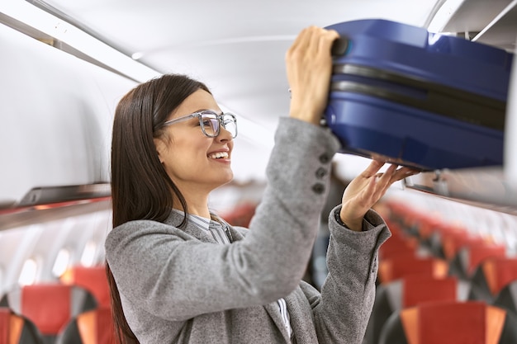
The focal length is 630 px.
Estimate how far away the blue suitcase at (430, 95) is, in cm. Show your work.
Edge pixels: (329, 95), (507, 95)
Real size ≈ 34.6 cm
Apparent size = 507 - 329 = 178 px
Depth = focal length · real size / apparent size = 630 · 34.6 / 178 = 122.5 cm
